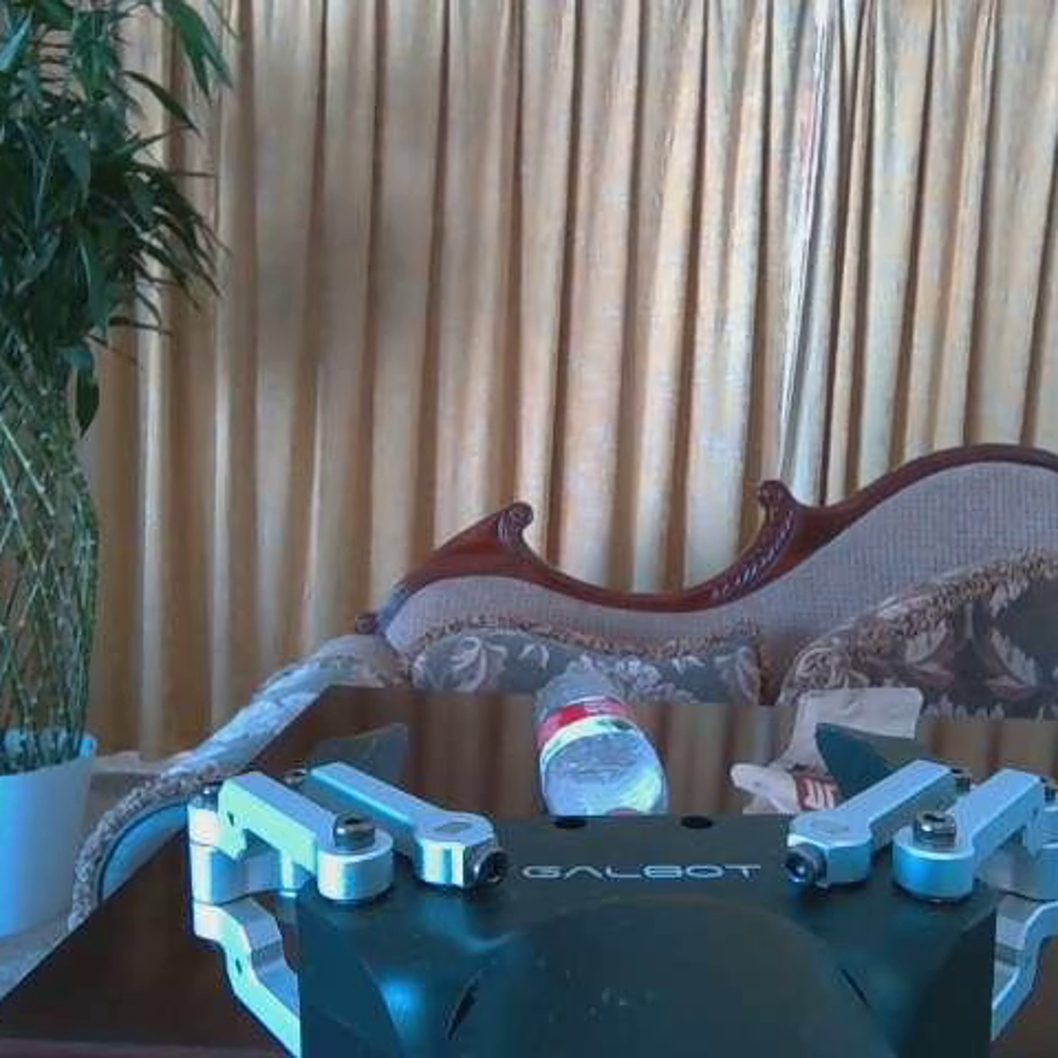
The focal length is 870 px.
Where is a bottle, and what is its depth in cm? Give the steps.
Pixel: (596, 752)
Endpoints: (536, 744), (646, 737)
Size in pixels = √((646 - 536)² + (744 - 737)²) = 110 px
True size ≈ 6.4 cm
Depth = focal length × true size / size in pixels = 870 × 6.4 / 110 = 50.6 cm
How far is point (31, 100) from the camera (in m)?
1.580
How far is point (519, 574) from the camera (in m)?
1.885
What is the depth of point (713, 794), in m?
0.540
